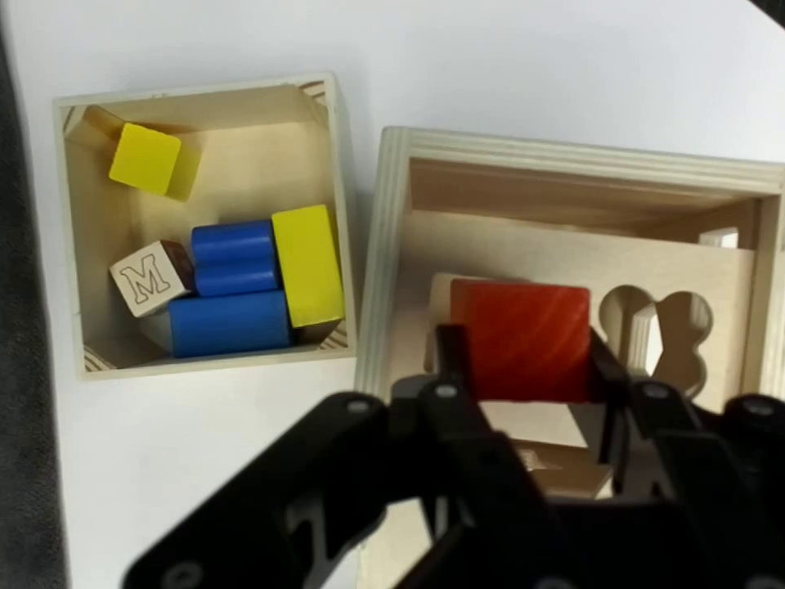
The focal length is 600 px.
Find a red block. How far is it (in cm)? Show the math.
Pixel: (530, 326)
Opposite edges: (466, 341), (589, 341)
Size in pixels = 589 - 466 = 123 px
Actual size ≈ 3.1 cm
Distance from the camera = focal length * actual size / size in pixels = 600 * 3.1 / 123 = 15.1 cm
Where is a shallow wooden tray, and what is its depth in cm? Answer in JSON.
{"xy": [201, 93], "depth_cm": 27.8}
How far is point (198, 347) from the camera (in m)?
0.31
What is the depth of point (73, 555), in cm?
34.3
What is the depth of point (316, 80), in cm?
27.6
